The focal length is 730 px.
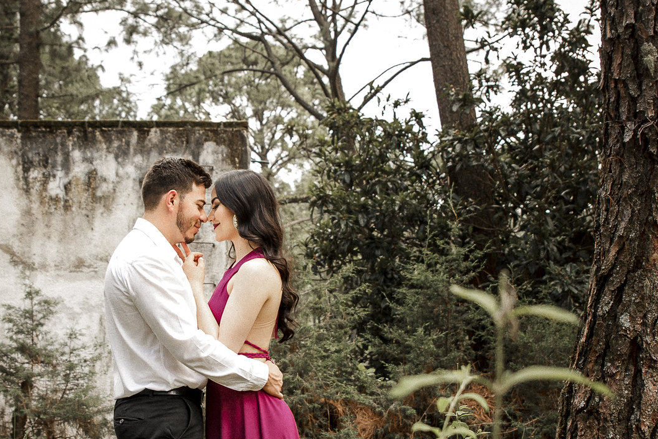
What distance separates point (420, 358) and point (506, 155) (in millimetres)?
2207

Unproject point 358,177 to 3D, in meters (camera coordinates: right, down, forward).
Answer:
(0.28, -0.41, 8.01)

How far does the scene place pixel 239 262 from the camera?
2.89 meters

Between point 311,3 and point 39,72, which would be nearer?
point 39,72

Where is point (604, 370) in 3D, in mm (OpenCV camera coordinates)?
(982, 553, 2697)

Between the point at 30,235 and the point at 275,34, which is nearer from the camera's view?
the point at 30,235

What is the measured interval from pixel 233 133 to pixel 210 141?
273 millimetres

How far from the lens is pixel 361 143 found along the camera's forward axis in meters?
8.14

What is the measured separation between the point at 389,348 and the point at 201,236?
7.79ft

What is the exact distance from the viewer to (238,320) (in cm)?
278

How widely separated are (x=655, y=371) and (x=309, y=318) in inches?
186

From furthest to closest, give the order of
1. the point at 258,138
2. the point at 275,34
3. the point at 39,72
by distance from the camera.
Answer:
the point at 258,138
the point at 275,34
the point at 39,72

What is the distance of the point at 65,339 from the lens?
7032mm

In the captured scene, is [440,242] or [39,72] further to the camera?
[39,72]

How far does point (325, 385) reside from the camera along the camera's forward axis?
635cm

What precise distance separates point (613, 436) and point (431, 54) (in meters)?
6.97

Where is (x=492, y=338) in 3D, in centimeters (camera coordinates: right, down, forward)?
(141, 106, 651)

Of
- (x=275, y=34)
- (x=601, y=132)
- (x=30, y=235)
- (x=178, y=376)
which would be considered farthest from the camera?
(x=275, y=34)

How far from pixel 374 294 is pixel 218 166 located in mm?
2217

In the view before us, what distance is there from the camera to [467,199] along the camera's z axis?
24.7 feet

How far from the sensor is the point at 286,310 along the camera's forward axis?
121 inches

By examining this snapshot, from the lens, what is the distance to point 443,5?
920 centimetres

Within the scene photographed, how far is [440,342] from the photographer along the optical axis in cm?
643
